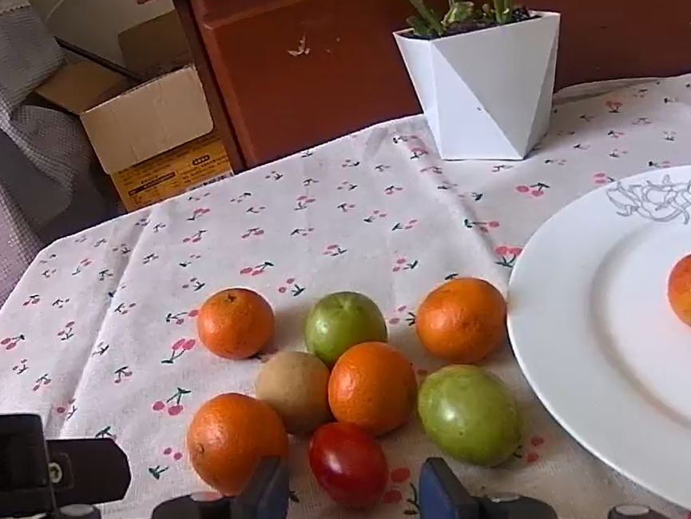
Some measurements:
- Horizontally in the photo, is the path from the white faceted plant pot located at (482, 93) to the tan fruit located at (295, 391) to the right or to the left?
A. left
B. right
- A. left
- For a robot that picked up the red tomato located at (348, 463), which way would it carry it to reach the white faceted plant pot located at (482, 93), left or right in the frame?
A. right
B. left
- A. right
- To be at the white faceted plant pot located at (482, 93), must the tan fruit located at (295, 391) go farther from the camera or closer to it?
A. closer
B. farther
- B. farther
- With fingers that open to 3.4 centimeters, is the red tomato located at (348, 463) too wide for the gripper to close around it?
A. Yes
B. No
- B. No
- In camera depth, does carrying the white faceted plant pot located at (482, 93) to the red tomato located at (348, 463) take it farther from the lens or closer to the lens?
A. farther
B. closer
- B. closer
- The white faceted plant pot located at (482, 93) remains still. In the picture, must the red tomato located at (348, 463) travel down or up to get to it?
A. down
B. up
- B. up
